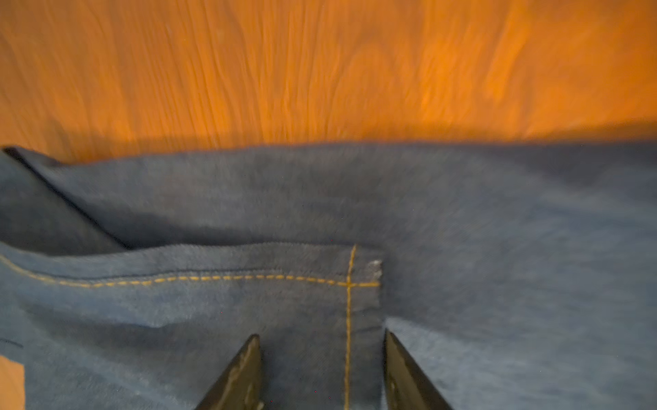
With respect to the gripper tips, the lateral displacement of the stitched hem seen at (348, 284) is 0.01m right.
